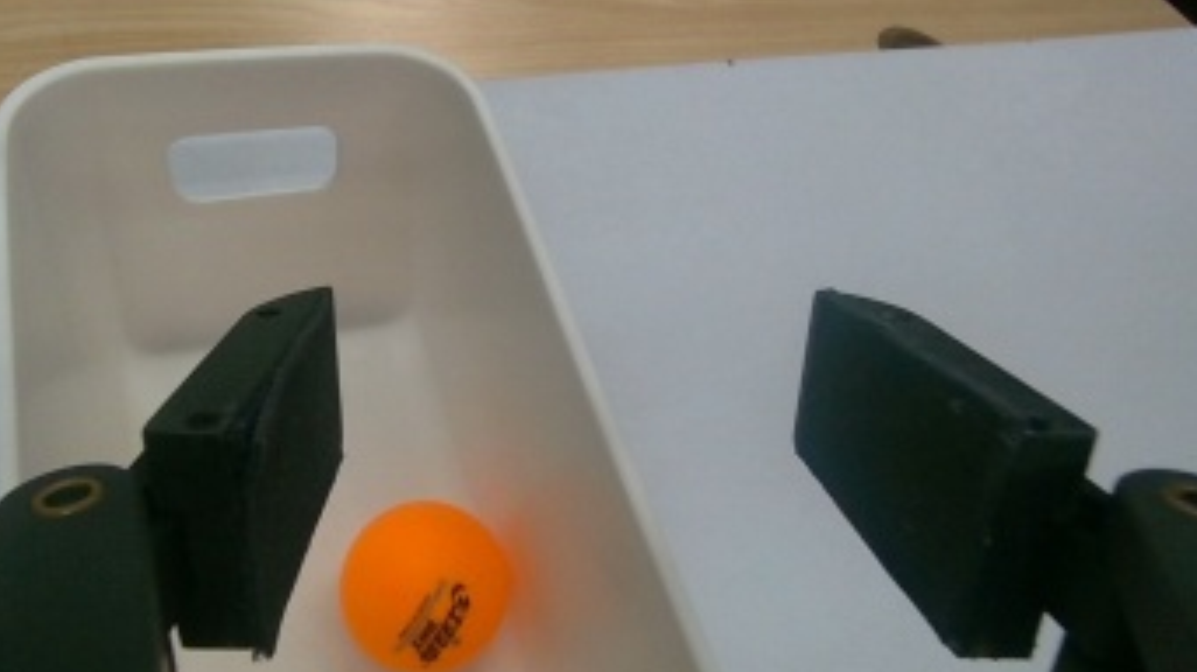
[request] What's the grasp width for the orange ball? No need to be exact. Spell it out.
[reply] Four centimetres
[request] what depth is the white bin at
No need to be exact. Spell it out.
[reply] Twenty centimetres
